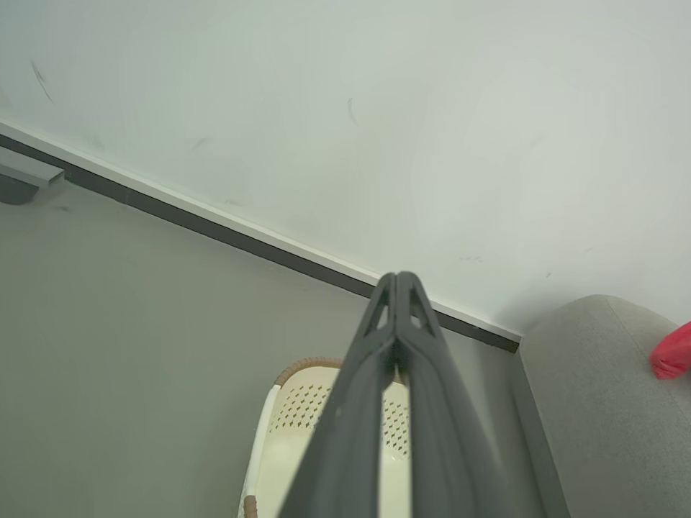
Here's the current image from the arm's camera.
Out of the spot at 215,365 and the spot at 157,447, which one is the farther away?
spot at 215,365
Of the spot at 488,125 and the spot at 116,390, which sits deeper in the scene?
spot at 488,125
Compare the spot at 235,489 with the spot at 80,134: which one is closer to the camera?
spot at 235,489
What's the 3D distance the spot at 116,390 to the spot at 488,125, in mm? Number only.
668
